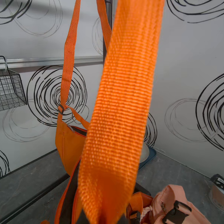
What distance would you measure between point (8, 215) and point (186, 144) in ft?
2.396

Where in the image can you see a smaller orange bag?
[67,143]

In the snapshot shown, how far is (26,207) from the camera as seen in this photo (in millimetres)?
375

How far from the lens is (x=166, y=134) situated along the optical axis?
26.24 inches

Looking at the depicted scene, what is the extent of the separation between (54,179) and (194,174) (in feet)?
1.892

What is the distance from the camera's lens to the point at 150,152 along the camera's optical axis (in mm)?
629

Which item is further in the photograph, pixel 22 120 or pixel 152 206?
pixel 22 120

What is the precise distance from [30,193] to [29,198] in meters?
0.020

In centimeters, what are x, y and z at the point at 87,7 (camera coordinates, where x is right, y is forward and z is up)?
(-12.4, 61.3, 47.9)

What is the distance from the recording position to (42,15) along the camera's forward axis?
1.586ft

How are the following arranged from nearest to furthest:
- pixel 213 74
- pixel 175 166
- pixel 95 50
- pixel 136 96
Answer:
pixel 136 96 → pixel 213 74 → pixel 175 166 → pixel 95 50

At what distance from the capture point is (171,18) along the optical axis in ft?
1.722

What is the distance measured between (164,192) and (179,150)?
354mm

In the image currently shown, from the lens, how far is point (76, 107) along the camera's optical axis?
72.6cm

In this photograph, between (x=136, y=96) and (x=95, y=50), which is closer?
(x=136, y=96)

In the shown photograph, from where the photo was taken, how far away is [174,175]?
53.1 centimetres

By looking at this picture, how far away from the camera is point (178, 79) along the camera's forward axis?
22.16 inches

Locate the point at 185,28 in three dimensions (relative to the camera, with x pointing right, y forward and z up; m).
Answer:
(0.277, 0.503, 0.299)
